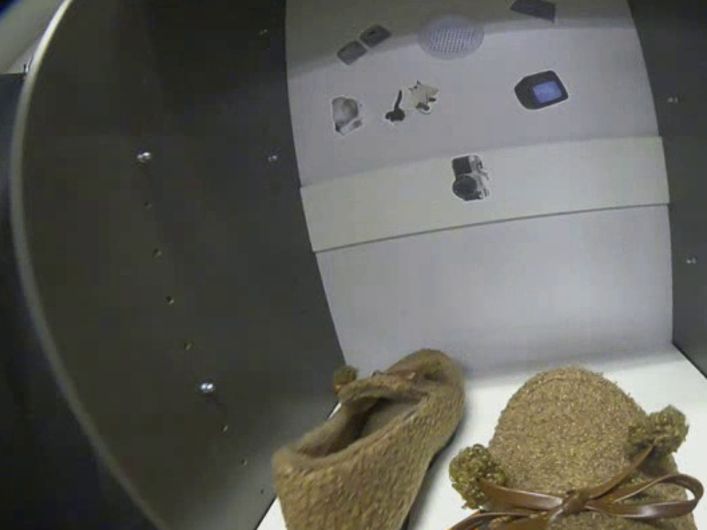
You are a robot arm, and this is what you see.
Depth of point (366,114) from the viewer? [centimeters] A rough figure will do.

40

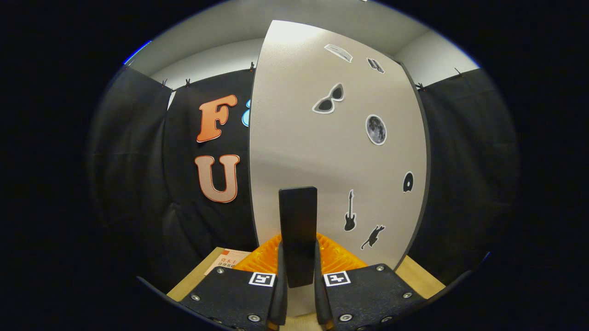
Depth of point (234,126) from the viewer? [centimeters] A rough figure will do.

71

